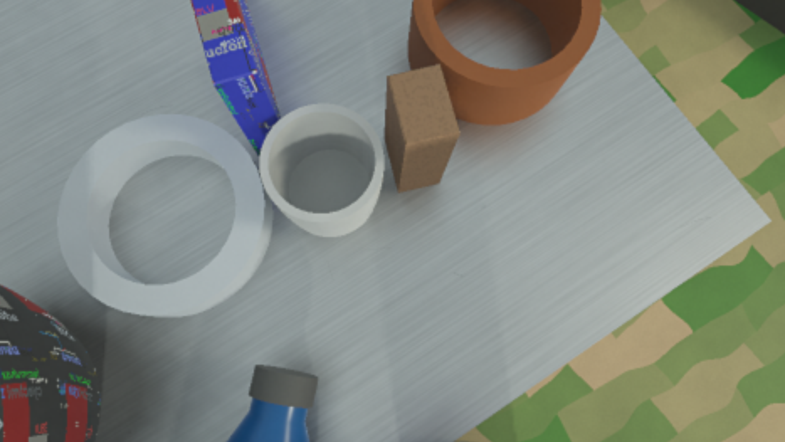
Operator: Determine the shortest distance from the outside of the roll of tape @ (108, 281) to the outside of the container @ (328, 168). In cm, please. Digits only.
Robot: 0.5
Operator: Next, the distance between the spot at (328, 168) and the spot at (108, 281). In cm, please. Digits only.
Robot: 12.5
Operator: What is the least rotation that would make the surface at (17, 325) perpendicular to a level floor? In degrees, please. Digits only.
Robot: 5
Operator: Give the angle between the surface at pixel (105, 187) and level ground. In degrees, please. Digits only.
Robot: 89
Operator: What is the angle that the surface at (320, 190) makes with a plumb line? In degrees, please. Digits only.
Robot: 90
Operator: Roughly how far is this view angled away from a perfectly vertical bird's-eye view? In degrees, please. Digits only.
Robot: 12
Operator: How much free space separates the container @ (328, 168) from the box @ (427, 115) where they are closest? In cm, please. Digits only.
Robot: 0.7
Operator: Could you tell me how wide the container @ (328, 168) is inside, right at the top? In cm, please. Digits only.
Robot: 5.0
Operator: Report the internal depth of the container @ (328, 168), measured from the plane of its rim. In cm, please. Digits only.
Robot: 4.7
